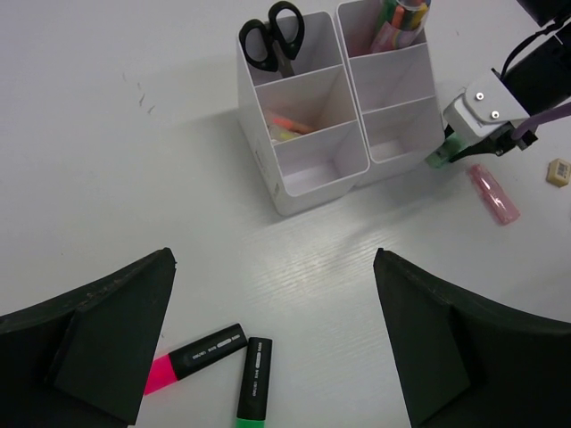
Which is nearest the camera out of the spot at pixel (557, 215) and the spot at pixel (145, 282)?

It looks like the spot at pixel (145, 282) is nearer.

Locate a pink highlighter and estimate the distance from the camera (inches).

(196, 357), 13.1 inches

